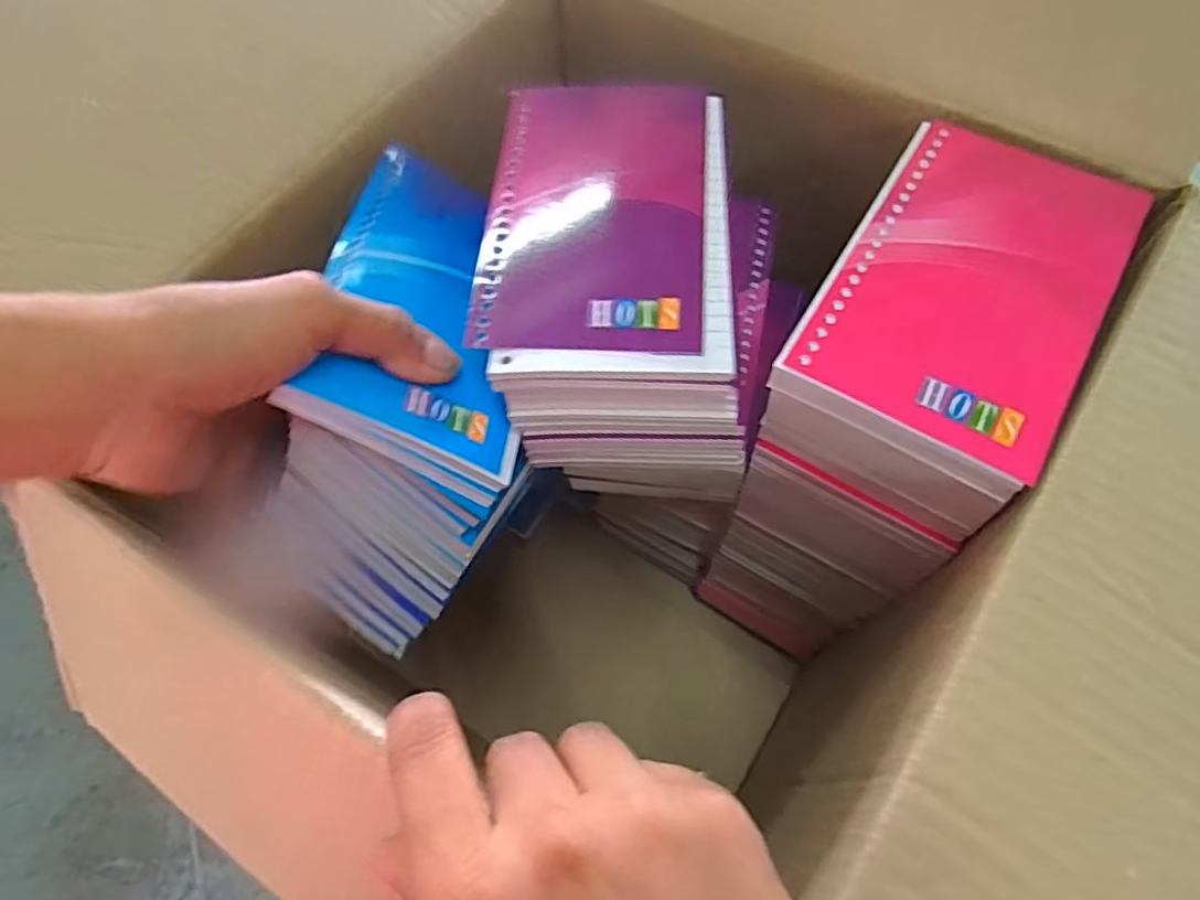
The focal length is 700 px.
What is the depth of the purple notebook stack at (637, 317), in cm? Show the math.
Opposite edges: (617, 83), (617, 494)
Physical span: about 16.2 cm
Apparent span = 494 - 83 = 411 px
Depth = focal length * physical span / apparent span = 700 * 16.2 / 411 = 27.6 cm
